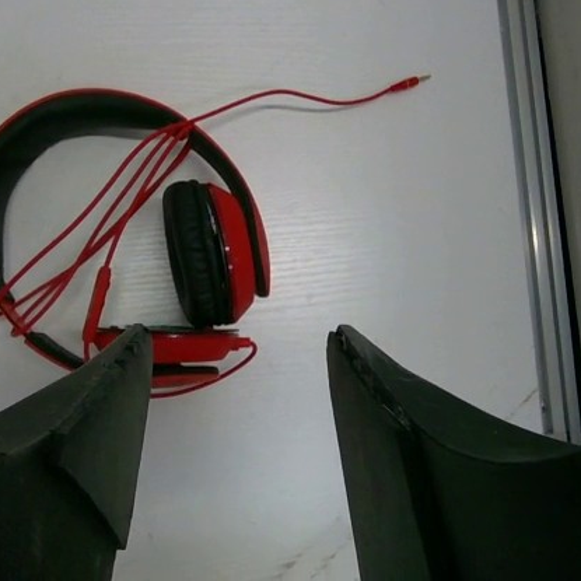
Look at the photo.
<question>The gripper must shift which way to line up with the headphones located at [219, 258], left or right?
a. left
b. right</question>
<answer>a</answer>
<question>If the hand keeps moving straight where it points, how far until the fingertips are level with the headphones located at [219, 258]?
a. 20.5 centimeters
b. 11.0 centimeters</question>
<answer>b</answer>
